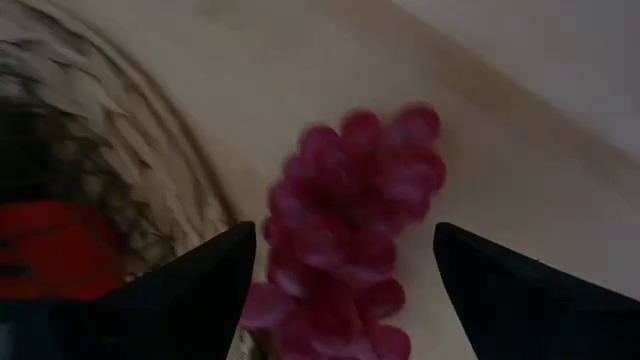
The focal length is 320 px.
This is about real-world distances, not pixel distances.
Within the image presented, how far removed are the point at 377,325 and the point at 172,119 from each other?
140mm

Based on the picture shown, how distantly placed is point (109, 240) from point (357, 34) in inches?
7.23

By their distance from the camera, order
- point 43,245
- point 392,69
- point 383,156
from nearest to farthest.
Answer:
1. point 383,156
2. point 392,69
3. point 43,245

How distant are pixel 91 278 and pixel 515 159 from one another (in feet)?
0.700

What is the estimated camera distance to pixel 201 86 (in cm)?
16.3

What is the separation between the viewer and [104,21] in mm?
176

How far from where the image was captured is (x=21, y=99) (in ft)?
0.640

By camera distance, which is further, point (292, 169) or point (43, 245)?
point (43, 245)

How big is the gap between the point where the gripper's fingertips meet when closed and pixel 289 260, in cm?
2.4

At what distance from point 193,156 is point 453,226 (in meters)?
0.131

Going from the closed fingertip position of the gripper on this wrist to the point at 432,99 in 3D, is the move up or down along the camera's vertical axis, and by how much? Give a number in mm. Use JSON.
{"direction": "up", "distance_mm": 52}

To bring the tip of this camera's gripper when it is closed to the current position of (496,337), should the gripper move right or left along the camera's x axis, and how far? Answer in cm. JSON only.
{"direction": "right", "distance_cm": 3.2}

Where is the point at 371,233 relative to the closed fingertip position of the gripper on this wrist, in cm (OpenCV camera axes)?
(0.7, -0.2, 0.1)

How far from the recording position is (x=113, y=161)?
7.23 inches

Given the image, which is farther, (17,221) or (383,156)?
(17,221)

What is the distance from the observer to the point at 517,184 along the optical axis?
122 millimetres

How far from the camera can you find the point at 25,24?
0.600 ft

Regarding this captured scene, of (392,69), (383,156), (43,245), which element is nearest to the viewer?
(383,156)

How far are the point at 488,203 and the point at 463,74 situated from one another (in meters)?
0.051

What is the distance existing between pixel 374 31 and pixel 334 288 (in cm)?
10.0

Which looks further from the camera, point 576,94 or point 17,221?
point 17,221

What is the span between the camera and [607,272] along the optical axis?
0.386 feet

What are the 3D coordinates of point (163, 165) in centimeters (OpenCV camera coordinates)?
(-8.4, -0.9, 17.2)

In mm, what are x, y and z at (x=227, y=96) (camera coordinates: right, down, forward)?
(-46, -43, 159)

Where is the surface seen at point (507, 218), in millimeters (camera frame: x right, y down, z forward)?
(72, 14, 126)

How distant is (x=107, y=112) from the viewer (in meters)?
0.176

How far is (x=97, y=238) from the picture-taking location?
0.190 metres
